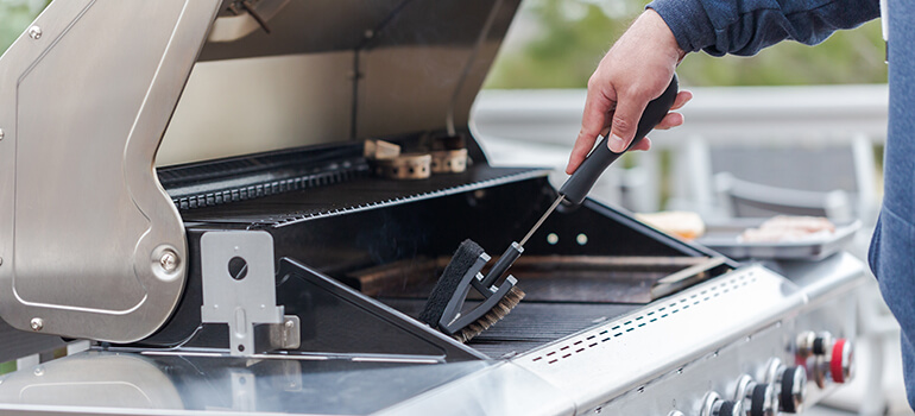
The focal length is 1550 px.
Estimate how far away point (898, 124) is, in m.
1.620
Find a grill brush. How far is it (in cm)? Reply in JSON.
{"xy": [477, 256], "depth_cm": 180.0}
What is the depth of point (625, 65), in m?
1.800
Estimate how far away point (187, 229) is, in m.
1.759
